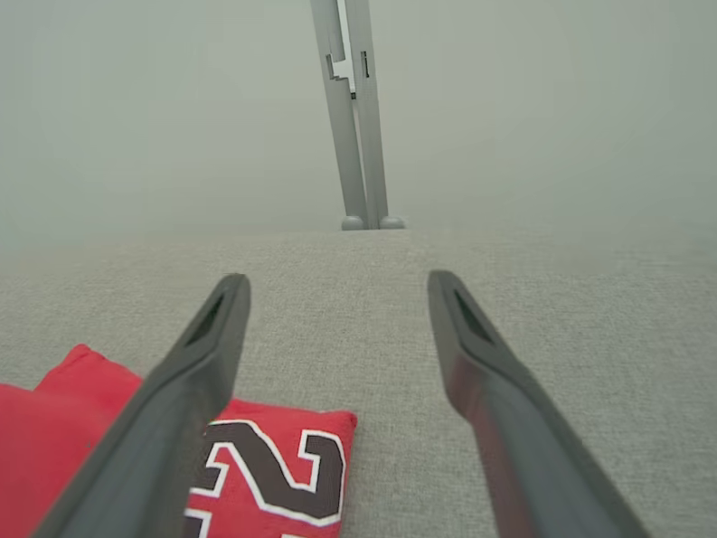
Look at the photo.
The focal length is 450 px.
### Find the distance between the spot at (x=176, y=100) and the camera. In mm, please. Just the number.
717

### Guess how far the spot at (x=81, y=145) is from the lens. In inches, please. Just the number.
31.3

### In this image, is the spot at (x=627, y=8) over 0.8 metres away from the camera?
no

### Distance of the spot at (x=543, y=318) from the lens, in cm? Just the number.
29.7

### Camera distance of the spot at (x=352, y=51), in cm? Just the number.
63.0

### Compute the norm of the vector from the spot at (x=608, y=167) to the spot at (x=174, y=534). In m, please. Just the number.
0.736

